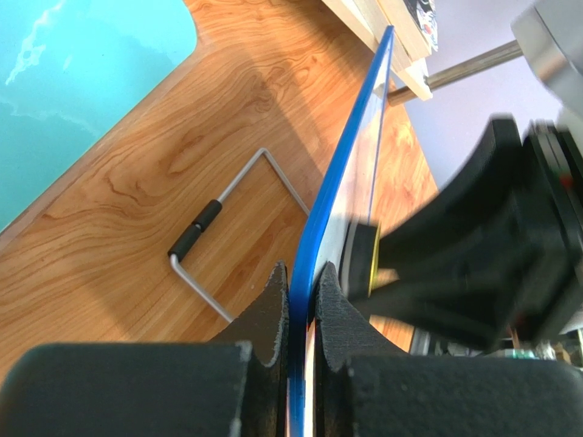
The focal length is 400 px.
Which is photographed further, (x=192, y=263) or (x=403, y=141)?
(x=403, y=141)

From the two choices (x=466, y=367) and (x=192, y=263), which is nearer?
(x=466, y=367)

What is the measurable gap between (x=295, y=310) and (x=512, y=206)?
0.10 meters

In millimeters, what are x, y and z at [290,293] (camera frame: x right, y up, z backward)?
(0, -21, -109)

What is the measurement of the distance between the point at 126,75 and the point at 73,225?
107 mm

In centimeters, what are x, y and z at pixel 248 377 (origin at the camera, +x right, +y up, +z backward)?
(-0.4, -1.5, -3.7)

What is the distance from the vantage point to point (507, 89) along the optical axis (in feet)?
2.12

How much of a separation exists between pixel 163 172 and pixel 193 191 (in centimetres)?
2.5

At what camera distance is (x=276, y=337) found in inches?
3.19

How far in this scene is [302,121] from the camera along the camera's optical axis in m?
0.42

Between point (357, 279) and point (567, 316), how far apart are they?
0.09 m

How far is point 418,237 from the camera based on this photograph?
0.21m

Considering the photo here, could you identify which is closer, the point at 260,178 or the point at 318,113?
the point at 260,178

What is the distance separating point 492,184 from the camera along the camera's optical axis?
18.1 centimetres

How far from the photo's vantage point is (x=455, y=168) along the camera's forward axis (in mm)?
772

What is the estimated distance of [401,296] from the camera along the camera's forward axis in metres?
0.20

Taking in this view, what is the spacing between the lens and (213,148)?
30.7 cm

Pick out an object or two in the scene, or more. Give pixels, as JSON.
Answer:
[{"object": "wire stand", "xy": [194, 229]}]
